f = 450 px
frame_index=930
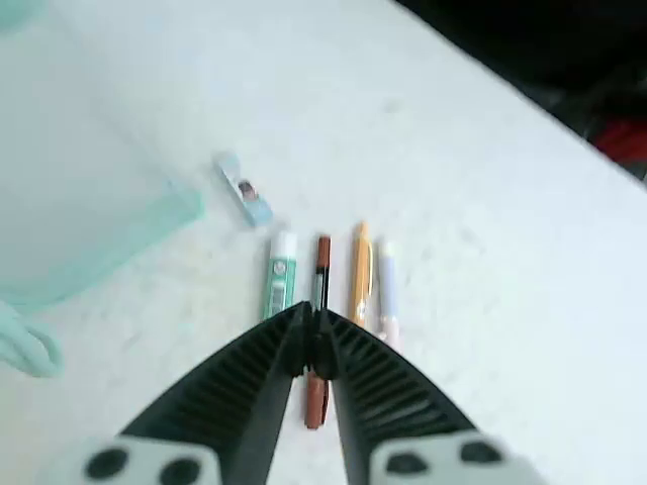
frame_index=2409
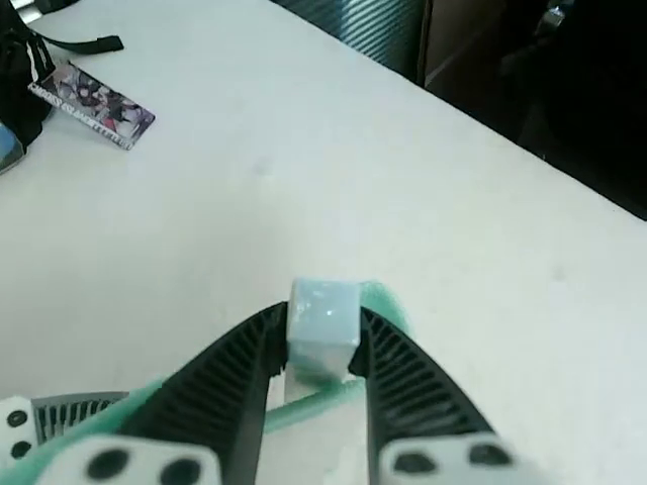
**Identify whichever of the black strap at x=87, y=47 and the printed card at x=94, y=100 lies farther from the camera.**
The black strap.

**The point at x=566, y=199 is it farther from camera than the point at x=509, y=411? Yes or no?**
Yes.

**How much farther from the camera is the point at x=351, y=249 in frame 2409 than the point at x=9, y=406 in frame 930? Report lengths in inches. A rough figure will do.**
5 inches.

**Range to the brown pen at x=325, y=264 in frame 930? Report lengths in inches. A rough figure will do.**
13 inches.

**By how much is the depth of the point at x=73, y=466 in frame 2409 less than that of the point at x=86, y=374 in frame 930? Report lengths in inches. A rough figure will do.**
9 inches.

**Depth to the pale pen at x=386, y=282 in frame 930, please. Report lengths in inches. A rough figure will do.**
14 inches.

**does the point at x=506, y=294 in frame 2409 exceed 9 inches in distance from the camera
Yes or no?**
Yes.

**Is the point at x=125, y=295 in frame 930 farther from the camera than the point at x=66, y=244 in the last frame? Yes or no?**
No.

